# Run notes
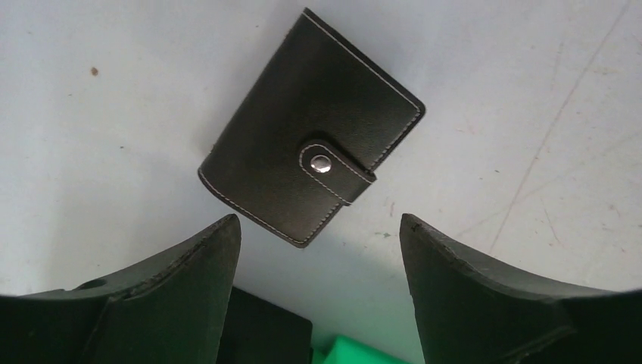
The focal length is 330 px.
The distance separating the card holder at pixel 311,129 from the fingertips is 4.5cm.
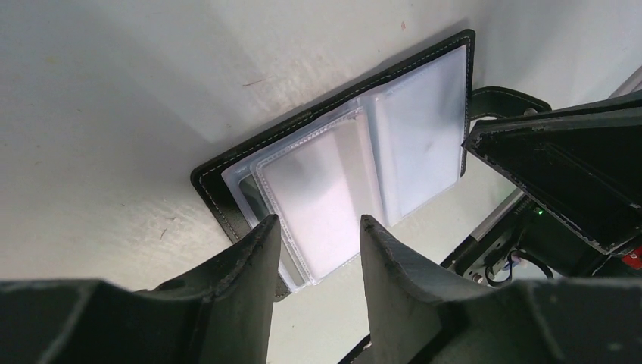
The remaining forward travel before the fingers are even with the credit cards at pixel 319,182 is 2.3cm.
